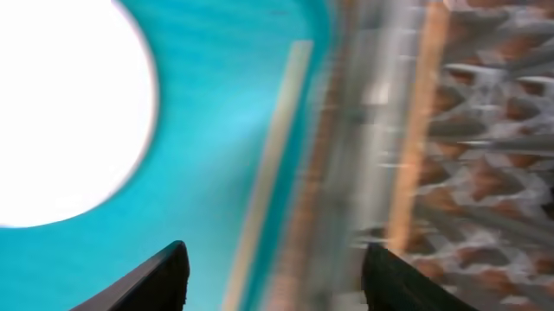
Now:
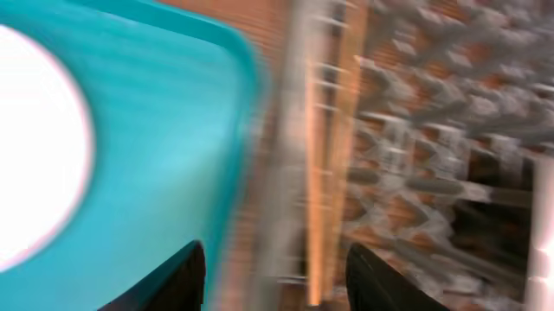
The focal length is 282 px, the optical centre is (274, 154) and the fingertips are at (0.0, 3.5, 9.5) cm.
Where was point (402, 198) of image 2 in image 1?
[487, 163]
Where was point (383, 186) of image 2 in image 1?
[468, 147]
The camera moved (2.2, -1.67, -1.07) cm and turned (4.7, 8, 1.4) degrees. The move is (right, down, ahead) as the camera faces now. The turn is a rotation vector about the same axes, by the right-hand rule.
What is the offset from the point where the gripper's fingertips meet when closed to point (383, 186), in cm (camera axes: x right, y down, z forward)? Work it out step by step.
Same point in image 1: (468, 147)
Lens distortion: small
Corrected for the turn = (468, 147) rotated by (-4.7, -8, -1.4) degrees = (415, 166)
Shift in x = 415 - 383 = 32 px
Pixels from centre = 415 - 274 = 141 px
Depth = (focal length · move right - pixels from centre · move ahead) / shift = (282 · 2.2 - 141 · (-1.07)) / 32 = (620.4 - (-150.87)) / 32 = 771.27 / 32 = 24.1 cm
Right of the camera = (x - centre x) · depth / focal length = (383 - 274) · 24.1 / 282 = 9.3 cm
Down from the camera = (y - centre y) · depth / focal length = (186 - 154) · 24.1 / 282 = 2.7 cm
Offset = (right, down, depth) - fingertips = (9.3, 2.7, 24.1) - (0.0, 3.5, 9.5) = (9.3, -0.8, 14.6) cm
Between the fingers? no
